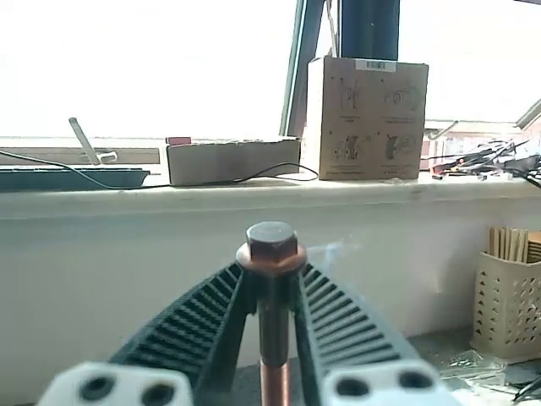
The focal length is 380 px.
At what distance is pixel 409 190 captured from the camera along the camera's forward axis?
600 mm

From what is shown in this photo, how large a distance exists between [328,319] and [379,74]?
586 millimetres

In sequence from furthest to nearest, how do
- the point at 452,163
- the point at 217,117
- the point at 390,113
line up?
the point at 217,117 > the point at 452,163 > the point at 390,113

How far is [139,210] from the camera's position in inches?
17.55

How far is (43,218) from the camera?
438 mm

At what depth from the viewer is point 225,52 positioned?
87.4 cm

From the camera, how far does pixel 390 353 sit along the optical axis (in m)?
0.08

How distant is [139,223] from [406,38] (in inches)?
34.11

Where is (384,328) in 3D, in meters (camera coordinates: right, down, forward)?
(0.026, 0.029, 0.089)

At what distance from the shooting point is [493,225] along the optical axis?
0.71 meters

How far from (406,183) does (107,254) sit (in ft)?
1.48

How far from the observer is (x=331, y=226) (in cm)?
58.4

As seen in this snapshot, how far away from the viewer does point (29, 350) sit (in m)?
0.45

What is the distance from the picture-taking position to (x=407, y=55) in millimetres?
1020

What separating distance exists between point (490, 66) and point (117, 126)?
1043mm

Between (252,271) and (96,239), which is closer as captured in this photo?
(252,271)

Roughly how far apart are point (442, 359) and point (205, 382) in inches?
24.41

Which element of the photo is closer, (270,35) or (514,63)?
(270,35)

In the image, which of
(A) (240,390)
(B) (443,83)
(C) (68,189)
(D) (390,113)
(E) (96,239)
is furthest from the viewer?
(B) (443,83)

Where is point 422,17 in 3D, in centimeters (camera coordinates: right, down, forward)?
(39.7, -48.4, 100.1)

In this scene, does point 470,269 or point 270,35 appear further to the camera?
point 270,35

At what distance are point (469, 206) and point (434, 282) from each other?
0.15 metres

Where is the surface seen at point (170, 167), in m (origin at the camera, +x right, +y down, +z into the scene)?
(-0.125, -0.043, 0.475)
